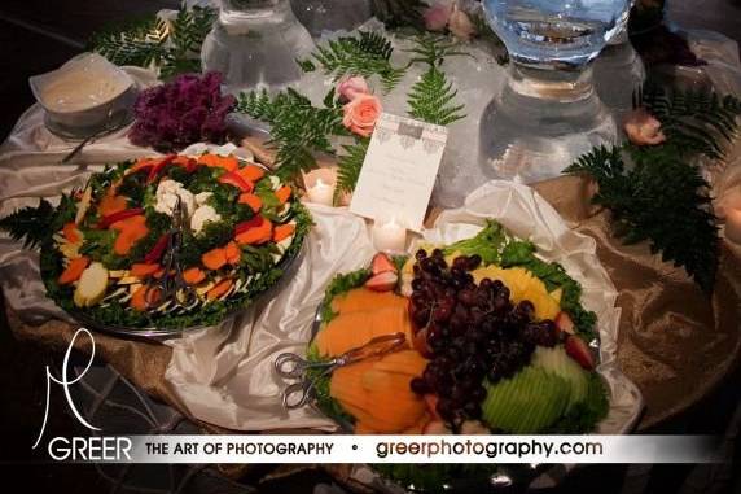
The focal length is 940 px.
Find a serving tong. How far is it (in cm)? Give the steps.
Location: (328, 367)
Edges: (283, 392), (406, 336)
Apparent size = sqrt((406 - 283)^2 + (392 - 336)^2) = 135 px
Real size: about 18.8 cm
Depth = focal length * real size / apparent size = 940 * 18.8 / 135 = 130.9 cm
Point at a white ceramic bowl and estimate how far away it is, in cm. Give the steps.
Location: (84, 96)
Edges: (36, 97), (135, 95)
Apparent size = sqrt((135 - 36)^2 + (97 - 95)^2) = 99 px
Real size: about 19.0 cm
Depth = focal length * real size / apparent size = 940 * 19.0 / 99 = 180.4 cm
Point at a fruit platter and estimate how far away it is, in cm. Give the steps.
Location: (460, 342)
Edges: (312, 340), (595, 348)
Apparent size = sqrt((595 - 312)^2 + (348 - 340)^2) = 283 px
Real size: about 37.5 cm
Depth = focal length * real size / apparent size = 940 * 37.5 / 283 = 124.6 cm
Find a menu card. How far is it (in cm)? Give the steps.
Location: (399, 170)
Edges: (380, 219), (417, 121)
Apparent size = sqrt((417 - 380)^2 + (219 - 121)^2) = 105 px
Real size: about 17.3 cm
Depth = focal length * real size / apparent size = 940 * 17.3 / 105 = 154.9 cm
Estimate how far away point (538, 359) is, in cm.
123.4
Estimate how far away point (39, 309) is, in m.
1.483
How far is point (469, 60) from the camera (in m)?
1.865
